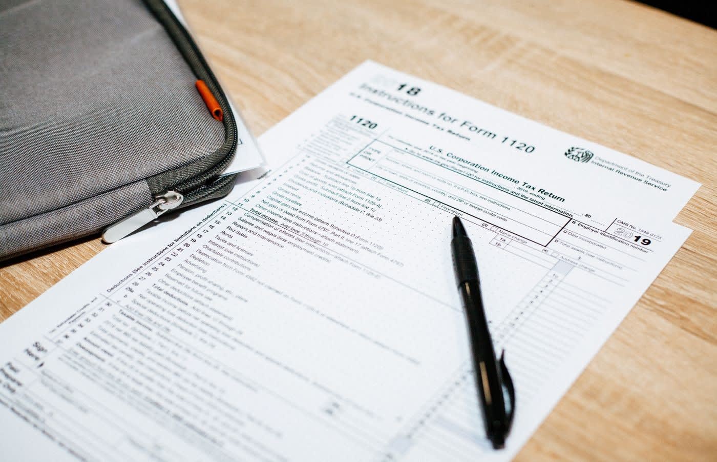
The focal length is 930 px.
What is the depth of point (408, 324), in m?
0.48
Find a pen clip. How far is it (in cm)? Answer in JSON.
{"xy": [508, 388], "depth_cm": 44.9}
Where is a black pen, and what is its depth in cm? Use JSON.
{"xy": [482, 343], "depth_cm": 45.6}
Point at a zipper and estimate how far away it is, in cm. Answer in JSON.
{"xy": [142, 217], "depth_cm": 52.4}
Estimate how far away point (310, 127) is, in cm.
60.1
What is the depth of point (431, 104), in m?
0.62
